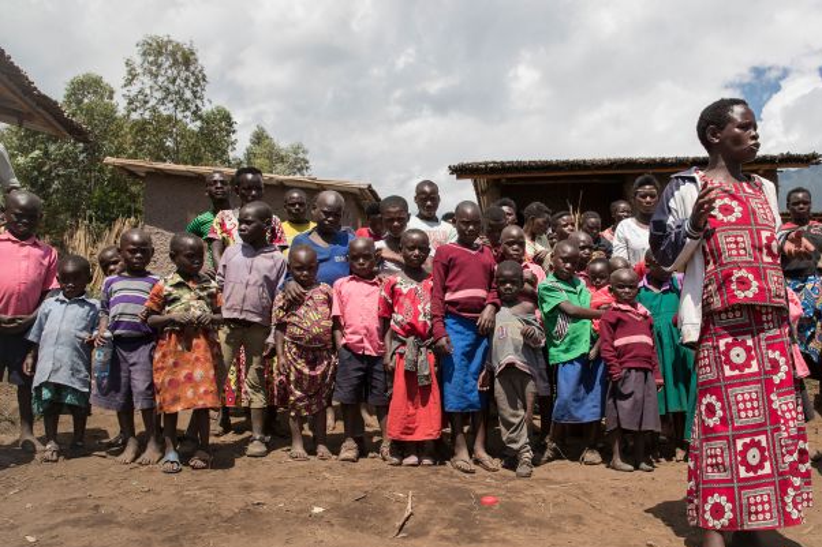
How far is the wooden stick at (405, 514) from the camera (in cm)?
325.2
